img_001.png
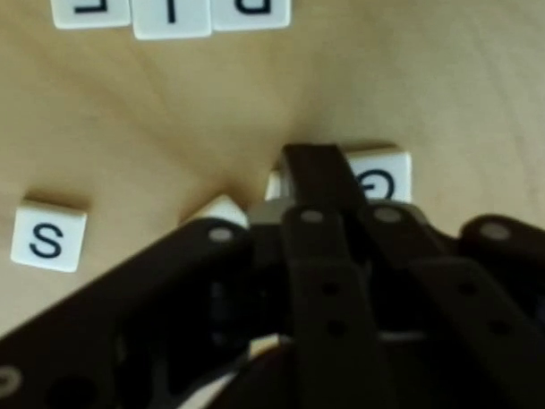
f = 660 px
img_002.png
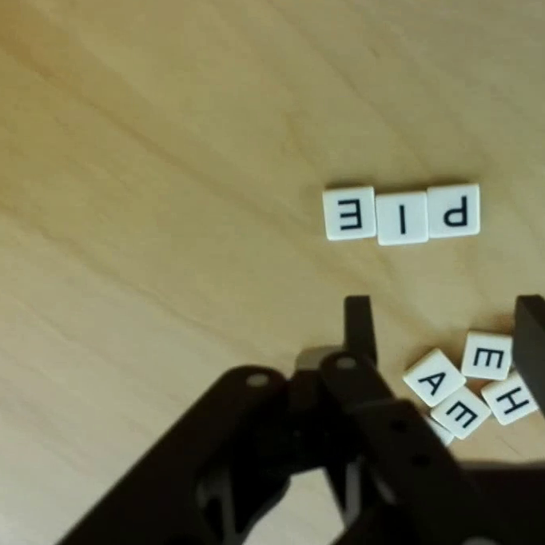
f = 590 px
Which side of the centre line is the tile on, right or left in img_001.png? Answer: Left.
